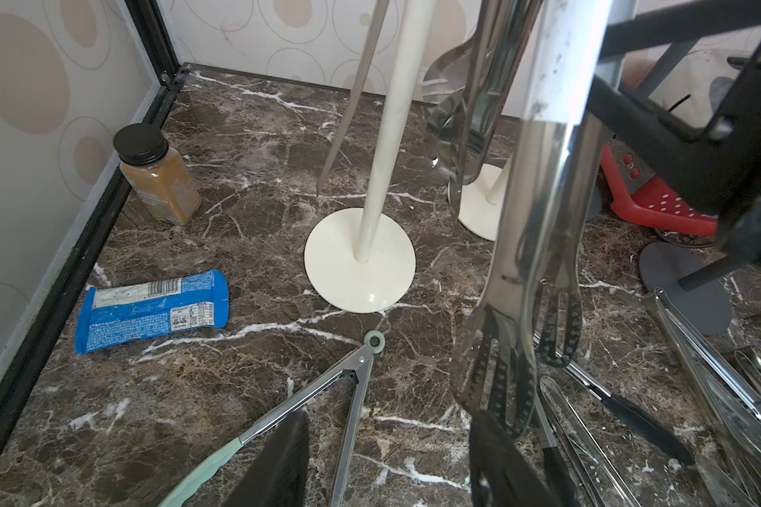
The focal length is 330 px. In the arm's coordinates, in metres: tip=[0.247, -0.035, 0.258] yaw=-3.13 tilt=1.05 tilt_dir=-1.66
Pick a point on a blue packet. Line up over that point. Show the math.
Blue packet: pixel (155, 309)
Going straight down, the gripper lands at: (342, 457)
Offset right in the picture ≈ -0.195 m
Offset up in the picture ≈ 0.118 m
Picture right, in the arm's axes = (cos(yaw), sin(yaw)) = (cos(-3.13), sin(-3.13)) = (-1.000, -0.012)
Picture up, in the arm's axes = (-sin(yaw), cos(yaw)) = (0.012, -1.000)
Move = offset right × picture right + offset up × picture up = -0.195 × (-1.000, -0.012) + 0.118 × (0.012, -1.000) = (0.196, -0.116) m
Goal = tip + move = (0.247, -0.035) + (0.196, -0.116) = (0.443, -0.151) m
Distance to move = √(0.196² + (-0.116)²) = 0.228 m
Lined up to begin with (within 0.02 m)? 0.228 ≥ 0.02, so no
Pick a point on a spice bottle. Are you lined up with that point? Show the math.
Spice bottle: pixel (153, 165)
Going straight down, the gripper lands at: (342, 457)
Offset right in the picture ≈ -0.203 m
Offset up in the picture ≈ 0.225 m
Picture right, in the arm's axes = (cos(yaw), sin(yaw)) = (cos(-3.13), sin(-3.13)) = (-1.000, -0.012)
Picture up, in the arm's axes = (-sin(yaw), cos(yaw)) = (0.012, -1.000)
Move = offset right × picture right + offset up × picture up = -0.203 × (-1.000, -0.012) + 0.225 × (0.012, -1.000) = (0.206, -0.223) m
Goal = tip + move = (0.247, -0.035) + (0.206, -0.223) = (0.453, -0.258) m
Distance to move = √(0.206² + (-0.223)²) = 0.304 m
Lined up (within 0.02 m)? 0.304 ≥ 0.02, so no
